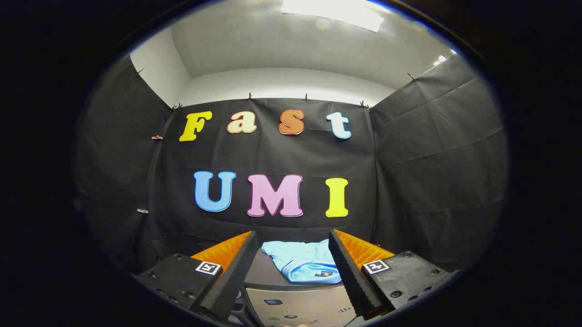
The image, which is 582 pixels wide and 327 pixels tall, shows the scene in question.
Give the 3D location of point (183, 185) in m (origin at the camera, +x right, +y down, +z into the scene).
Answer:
(-0.824, 0.131, 0.864)

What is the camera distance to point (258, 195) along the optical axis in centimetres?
90.5

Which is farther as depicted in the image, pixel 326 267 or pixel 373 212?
pixel 373 212

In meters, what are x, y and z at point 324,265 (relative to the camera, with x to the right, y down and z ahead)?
(0.078, 0.295, 0.312)

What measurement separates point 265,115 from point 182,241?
130.9 cm

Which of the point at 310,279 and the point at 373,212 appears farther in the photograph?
the point at 373,212

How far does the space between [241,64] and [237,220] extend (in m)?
2.49

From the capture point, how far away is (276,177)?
3.124 ft

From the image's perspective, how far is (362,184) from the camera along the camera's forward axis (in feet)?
3.24

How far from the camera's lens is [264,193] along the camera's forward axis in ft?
3.00

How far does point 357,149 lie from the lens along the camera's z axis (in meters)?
1.06

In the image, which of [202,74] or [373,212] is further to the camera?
[202,74]

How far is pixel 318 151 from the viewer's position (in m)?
1.03

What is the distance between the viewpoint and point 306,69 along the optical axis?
73.30 inches

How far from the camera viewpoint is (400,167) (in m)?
0.82

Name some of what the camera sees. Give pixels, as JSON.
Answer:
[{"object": "washing machine", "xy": [300, 308]}]

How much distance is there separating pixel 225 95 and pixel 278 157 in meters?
1.24

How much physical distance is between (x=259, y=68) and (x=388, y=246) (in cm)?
287.3
